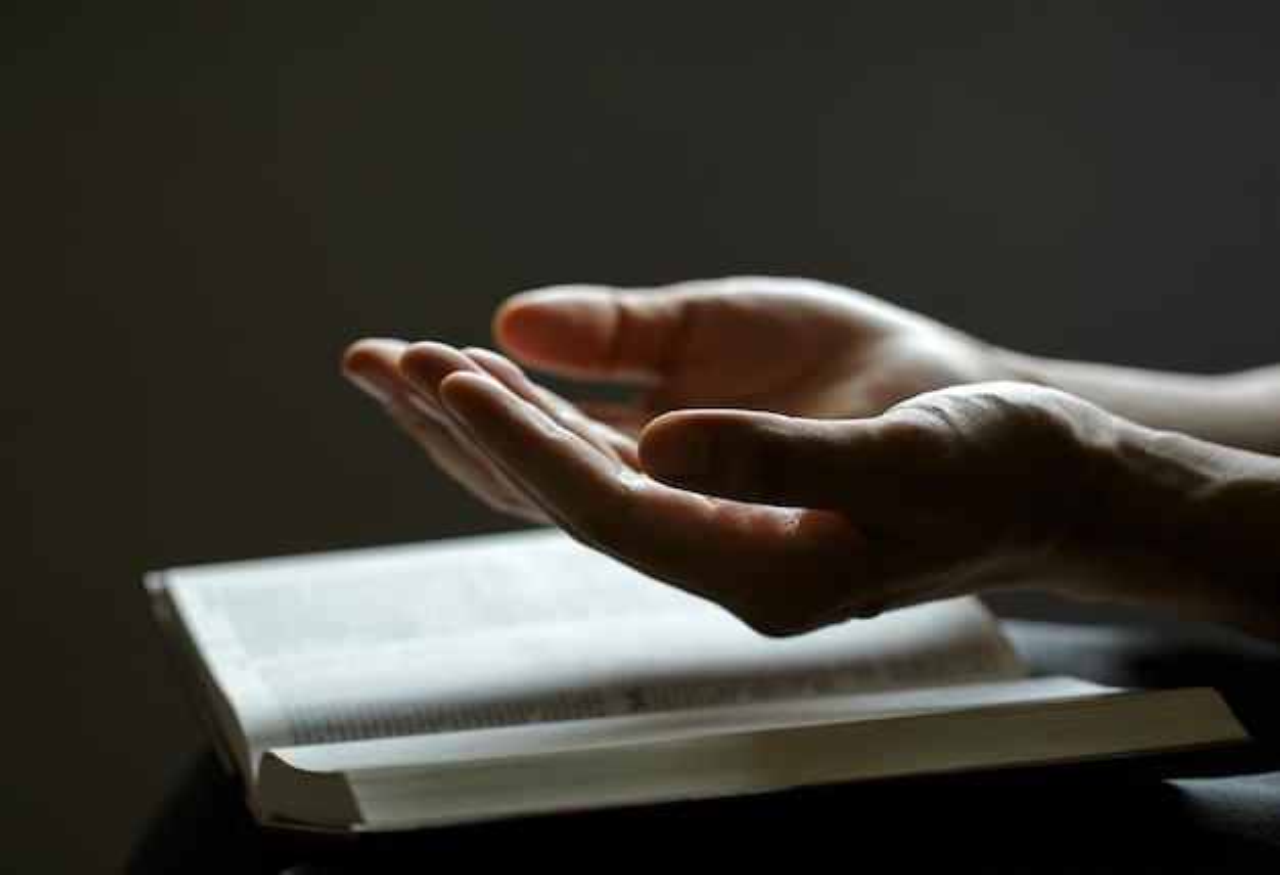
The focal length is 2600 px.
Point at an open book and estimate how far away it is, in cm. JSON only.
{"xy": [598, 687], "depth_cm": 62.2}
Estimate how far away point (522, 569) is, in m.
0.71
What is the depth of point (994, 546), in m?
0.57
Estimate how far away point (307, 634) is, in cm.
65.4
